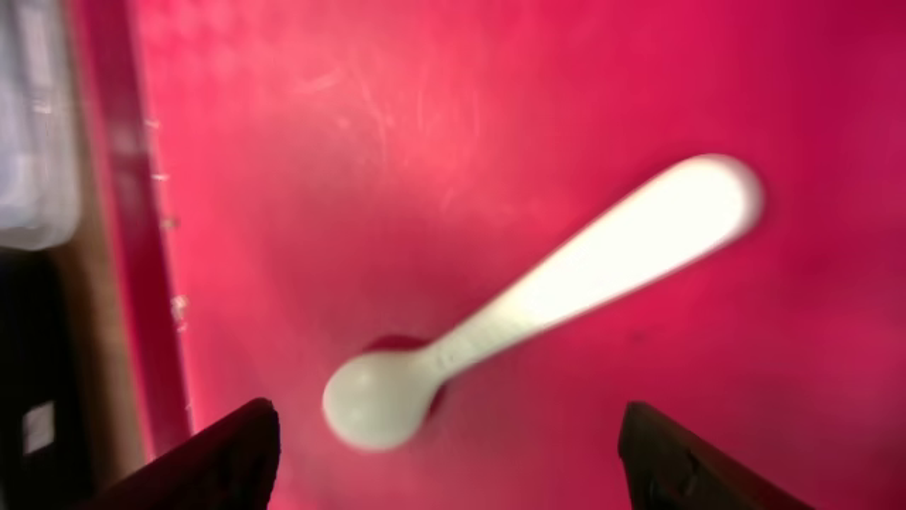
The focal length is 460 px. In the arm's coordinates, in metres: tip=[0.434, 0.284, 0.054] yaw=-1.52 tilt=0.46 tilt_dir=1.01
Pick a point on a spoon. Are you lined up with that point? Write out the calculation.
Spoon: at (538, 306)
Where the gripper would land: (512, 340)
Error right in the image ~ 0.009 m
Error up in the image ~ 0.012 m
Image right, in the arm's axes = (cos(yaw), sin(yaw)) = (cos(-1.52), sin(-1.52)) = (0.051, -0.999)
Image up, in the arm's axes = (-sin(yaw), cos(yaw)) = (0.999, 0.051)
Move = error right * image right + error up * image up = 0.009 * (0.051, -0.999) + 0.012 * (0.999, 0.051) = (0.012, -0.008) m
New position = tip + move = (0.434, 0.284) + (0.012, -0.008) = (0.446, 0.276) m
Length of the move = sqrt(0.012**2 + (-0.008)**2) = 0.014 m
Lined up (within 0.02 m)? 0.014 < 0.02, so yes
